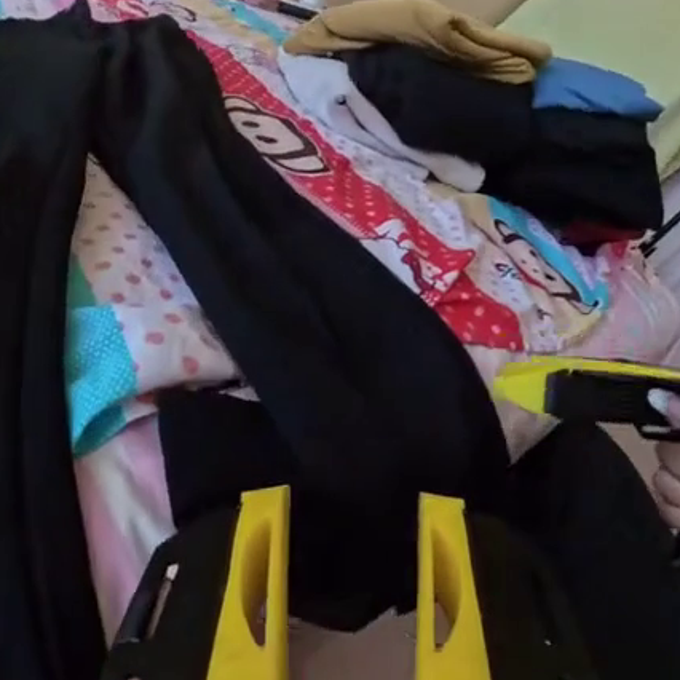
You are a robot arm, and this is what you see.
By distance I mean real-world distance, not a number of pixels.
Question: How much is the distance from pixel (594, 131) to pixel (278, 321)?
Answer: 0.604 metres

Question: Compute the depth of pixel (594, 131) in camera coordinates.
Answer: 0.588 metres

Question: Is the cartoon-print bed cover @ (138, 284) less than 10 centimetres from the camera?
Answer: no

